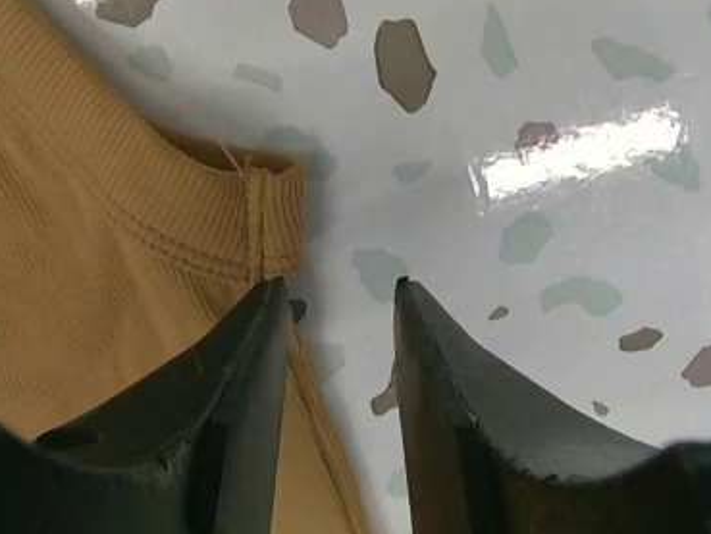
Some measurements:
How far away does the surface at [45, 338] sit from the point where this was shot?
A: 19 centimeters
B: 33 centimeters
A
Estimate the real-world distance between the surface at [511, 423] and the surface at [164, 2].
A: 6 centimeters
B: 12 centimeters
B
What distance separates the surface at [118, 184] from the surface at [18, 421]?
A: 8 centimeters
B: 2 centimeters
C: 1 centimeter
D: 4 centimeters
A
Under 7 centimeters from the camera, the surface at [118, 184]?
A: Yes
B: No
B
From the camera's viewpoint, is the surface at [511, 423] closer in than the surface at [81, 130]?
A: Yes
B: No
A
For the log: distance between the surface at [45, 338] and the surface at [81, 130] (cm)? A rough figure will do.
6 centimeters
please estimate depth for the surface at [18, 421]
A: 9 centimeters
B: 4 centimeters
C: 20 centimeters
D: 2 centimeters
C
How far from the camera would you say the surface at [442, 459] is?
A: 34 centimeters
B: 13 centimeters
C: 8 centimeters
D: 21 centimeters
C
